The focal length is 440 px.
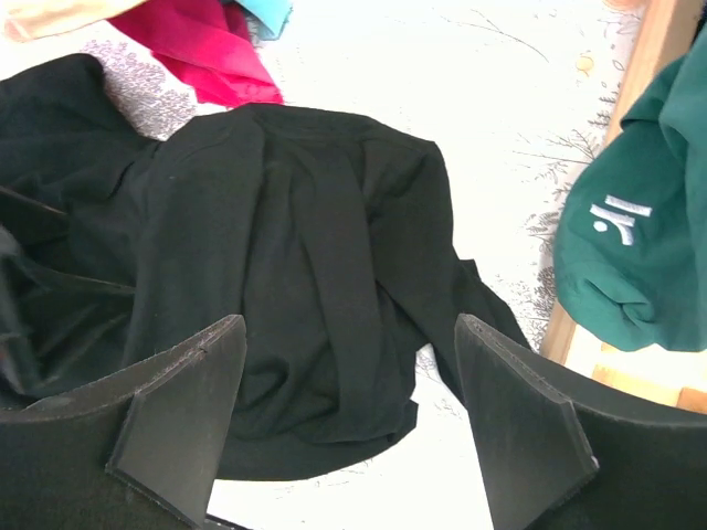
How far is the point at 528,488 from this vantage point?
0.088 m

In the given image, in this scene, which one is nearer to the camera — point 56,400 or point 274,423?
point 56,400

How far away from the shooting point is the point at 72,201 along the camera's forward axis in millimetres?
289

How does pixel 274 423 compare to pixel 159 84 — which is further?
pixel 159 84

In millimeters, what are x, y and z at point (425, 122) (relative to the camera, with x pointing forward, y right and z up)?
(330, 55, 113)

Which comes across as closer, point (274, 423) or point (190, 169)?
point (190, 169)

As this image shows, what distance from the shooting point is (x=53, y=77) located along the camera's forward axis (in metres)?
0.347

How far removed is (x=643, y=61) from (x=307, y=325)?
282mm

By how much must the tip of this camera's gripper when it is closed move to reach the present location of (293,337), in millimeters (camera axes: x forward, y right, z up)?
(109, -35, -21)

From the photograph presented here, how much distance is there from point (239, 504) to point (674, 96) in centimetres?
36.4

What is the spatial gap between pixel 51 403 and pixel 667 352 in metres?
0.345

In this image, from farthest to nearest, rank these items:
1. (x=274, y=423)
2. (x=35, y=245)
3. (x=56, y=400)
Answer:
(x=35, y=245)
(x=274, y=423)
(x=56, y=400)

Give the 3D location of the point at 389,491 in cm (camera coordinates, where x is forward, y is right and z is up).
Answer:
(31.5, 2.6, -16.2)

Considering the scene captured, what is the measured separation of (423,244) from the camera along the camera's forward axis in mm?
283

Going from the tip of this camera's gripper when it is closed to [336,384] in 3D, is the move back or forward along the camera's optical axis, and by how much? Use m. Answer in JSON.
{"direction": "forward", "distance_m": 0.120}

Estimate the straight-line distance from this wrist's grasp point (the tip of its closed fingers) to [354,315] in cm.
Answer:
11.1

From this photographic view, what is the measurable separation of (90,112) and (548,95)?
356mm

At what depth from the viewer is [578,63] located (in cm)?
32.0

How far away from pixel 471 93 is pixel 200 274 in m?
0.237

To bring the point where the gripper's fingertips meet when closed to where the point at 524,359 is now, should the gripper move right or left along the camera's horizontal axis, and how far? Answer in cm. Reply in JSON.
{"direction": "right", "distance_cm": 4.1}

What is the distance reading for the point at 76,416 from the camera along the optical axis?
0.208 ft

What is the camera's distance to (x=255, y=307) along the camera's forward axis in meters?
0.260

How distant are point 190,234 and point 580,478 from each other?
23.3cm

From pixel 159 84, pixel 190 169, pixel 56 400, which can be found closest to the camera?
pixel 56 400

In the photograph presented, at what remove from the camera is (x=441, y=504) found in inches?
12.20

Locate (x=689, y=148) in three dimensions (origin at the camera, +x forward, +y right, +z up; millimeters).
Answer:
(167, 131, 47)

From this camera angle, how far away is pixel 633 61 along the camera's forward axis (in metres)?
0.306
